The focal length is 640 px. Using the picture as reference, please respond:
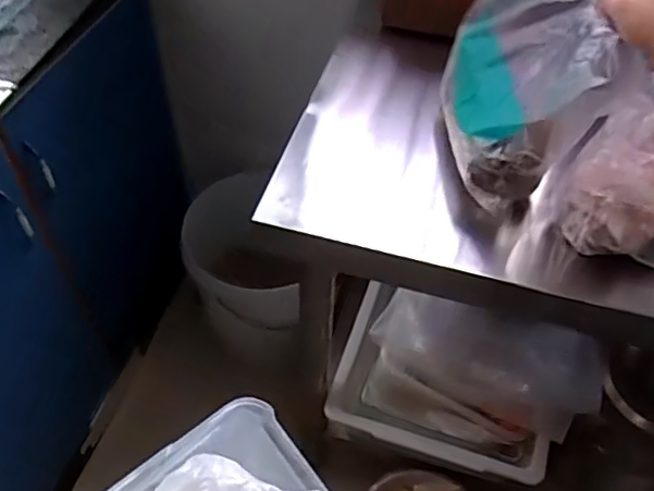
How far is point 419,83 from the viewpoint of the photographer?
93.9 centimetres

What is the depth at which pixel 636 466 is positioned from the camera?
0.91 meters

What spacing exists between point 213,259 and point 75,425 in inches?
18.59

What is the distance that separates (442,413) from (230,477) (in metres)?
0.74

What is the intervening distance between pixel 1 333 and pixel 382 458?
72.4cm

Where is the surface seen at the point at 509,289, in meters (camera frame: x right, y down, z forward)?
(0.185, 0.047, 0.644)

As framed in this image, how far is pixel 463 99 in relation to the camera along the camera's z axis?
2.354 ft

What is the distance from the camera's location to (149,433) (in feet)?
4.51

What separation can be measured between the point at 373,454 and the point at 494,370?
311 mm

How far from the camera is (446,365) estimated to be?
3.189ft

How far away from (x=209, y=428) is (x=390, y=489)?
79.2cm

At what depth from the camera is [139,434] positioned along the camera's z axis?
1365mm

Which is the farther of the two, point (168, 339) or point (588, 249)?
point (168, 339)

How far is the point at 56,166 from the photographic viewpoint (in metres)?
1.29

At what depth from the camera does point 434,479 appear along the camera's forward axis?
1098mm

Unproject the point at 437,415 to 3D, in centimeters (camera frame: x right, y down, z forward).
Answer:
(18.9, 29.0, 105.7)

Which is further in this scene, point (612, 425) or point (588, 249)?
point (612, 425)

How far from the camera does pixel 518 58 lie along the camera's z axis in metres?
0.68

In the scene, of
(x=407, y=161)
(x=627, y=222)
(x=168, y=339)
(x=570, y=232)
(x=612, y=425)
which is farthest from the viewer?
(x=168, y=339)

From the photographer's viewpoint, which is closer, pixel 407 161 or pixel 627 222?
pixel 627 222

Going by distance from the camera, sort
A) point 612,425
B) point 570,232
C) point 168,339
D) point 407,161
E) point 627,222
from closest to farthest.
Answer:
point 627,222, point 570,232, point 612,425, point 407,161, point 168,339

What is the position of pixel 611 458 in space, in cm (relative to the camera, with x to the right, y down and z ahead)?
(42.1, 31.8, 92.1)

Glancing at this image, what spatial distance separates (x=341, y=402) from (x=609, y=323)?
1.704 ft
